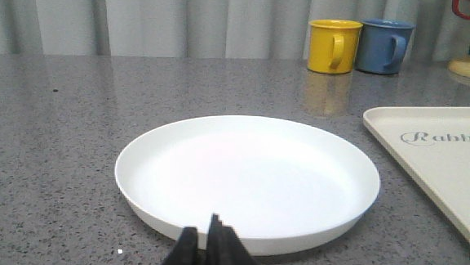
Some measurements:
- Would you mind estimating how wide the yellow mug at pixel (334, 38) is, in cm?
- 6.5 cm or so.
- For this image, determine the depth of the yellow mug at pixel (334, 38). In cm, please.
- Estimated at 56.6 cm.
- Depth reading at the round white plate, in cm?
- Looks like 30.3 cm.
- Estimate the camera's range to the tray at pixel (427, 140). In cm, please.
- Roughly 37.2 cm.
